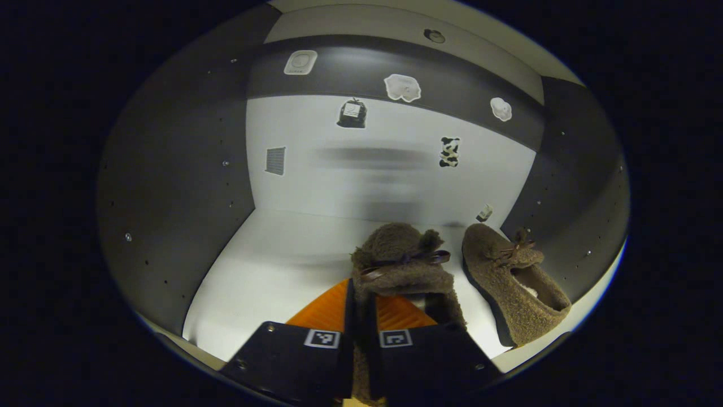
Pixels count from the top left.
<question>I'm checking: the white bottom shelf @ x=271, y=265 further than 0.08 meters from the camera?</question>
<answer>Yes</answer>
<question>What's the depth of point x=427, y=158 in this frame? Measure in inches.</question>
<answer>9.1 inches</answer>
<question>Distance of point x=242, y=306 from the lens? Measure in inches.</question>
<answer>5.2 inches</answer>
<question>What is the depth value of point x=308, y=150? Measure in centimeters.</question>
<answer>22.1 centimeters</answer>
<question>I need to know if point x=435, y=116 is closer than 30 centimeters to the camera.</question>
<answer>Yes</answer>
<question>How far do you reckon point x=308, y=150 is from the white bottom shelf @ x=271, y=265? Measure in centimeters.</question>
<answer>17.3 centimeters</answer>
